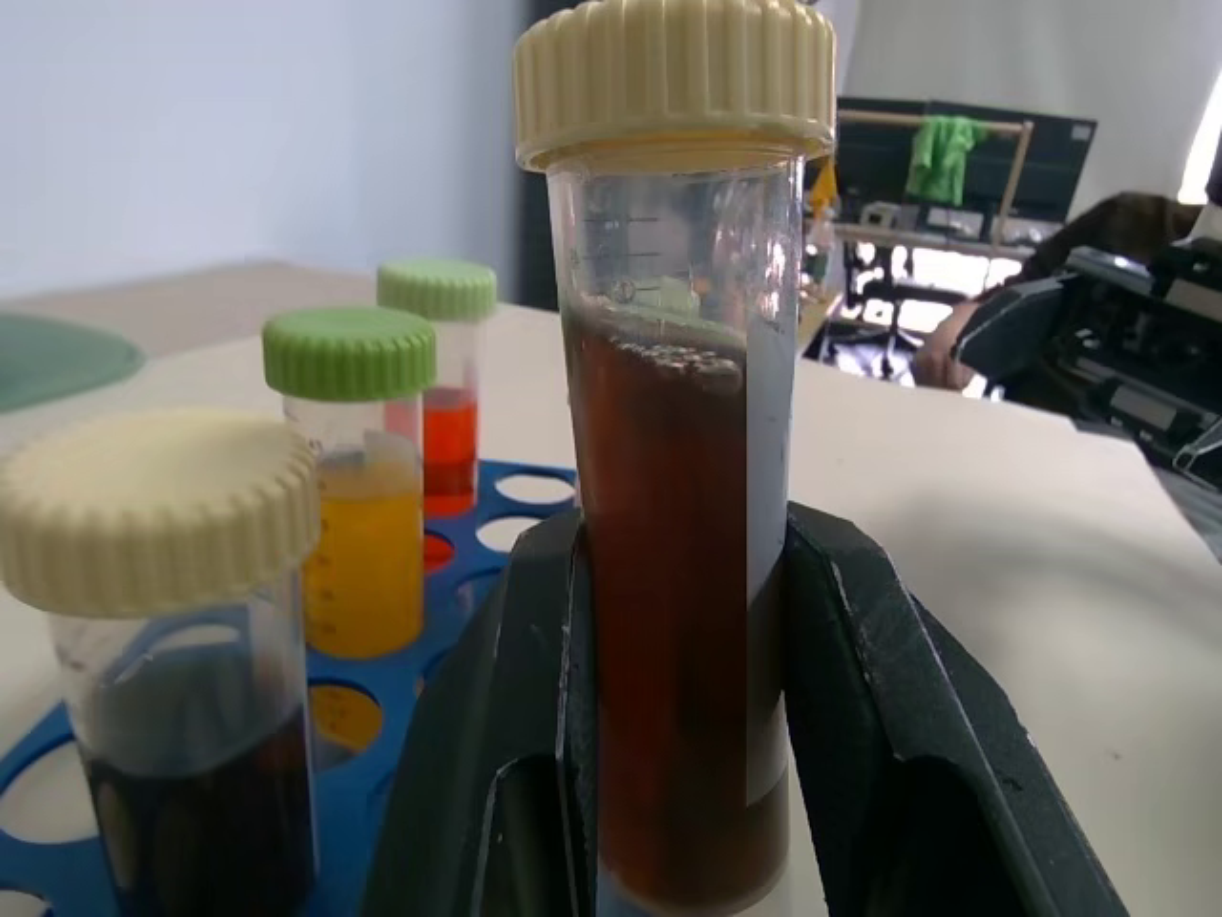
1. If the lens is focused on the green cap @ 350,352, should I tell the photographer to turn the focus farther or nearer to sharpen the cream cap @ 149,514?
Nearer
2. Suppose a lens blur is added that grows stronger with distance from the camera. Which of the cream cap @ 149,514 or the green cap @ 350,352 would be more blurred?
The green cap
